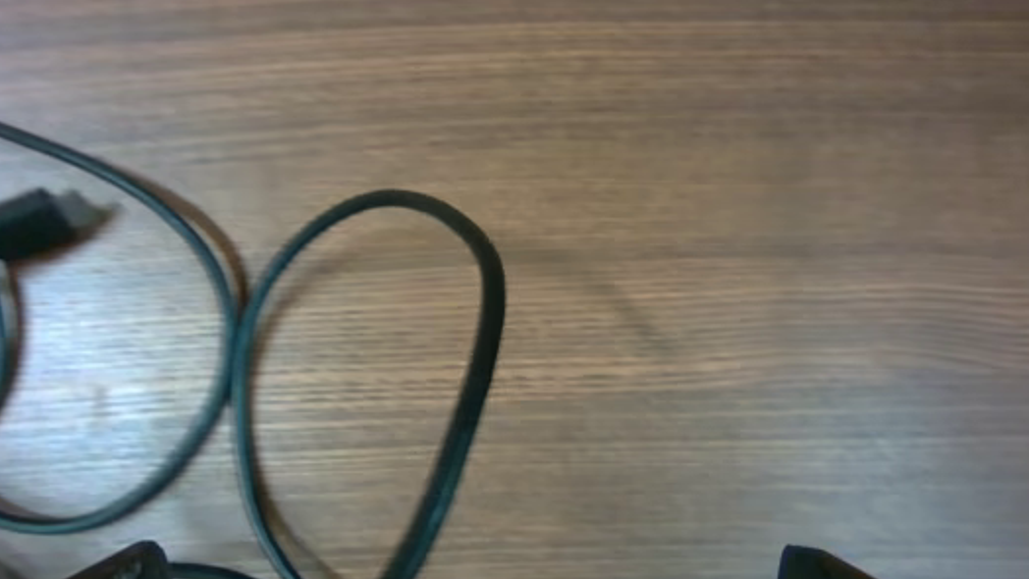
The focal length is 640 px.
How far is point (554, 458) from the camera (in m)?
0.242
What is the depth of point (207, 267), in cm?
24.4
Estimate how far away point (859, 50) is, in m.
0.262
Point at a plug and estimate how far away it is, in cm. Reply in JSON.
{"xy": [32, 224], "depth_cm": 23.3}
